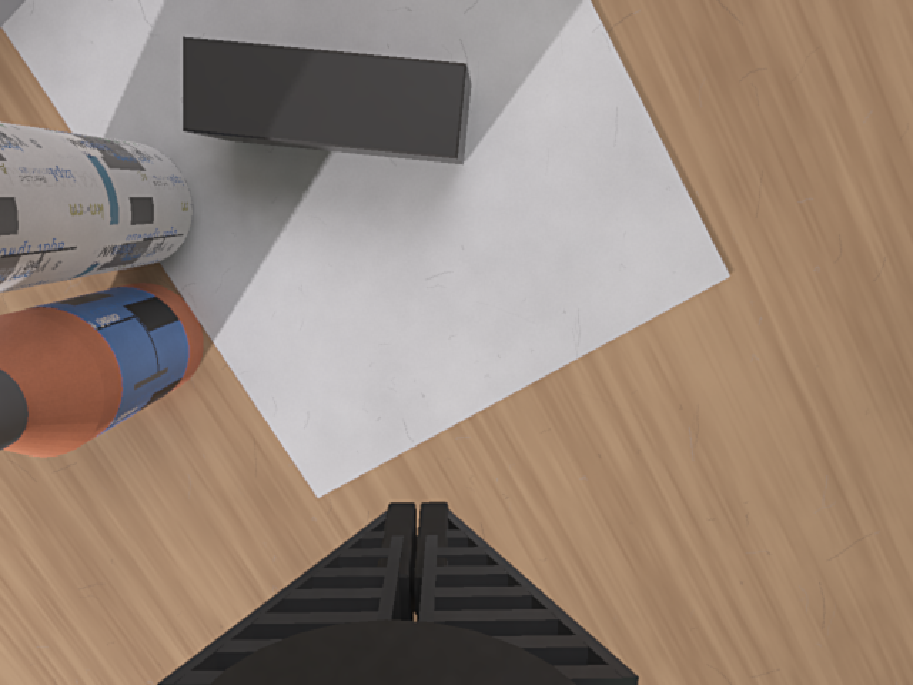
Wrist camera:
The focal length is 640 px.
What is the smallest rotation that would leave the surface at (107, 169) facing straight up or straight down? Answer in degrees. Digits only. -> 90
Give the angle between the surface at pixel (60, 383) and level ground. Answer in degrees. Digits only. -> 59
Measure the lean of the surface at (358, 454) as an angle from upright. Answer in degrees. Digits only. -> 90
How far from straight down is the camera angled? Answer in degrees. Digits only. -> 13
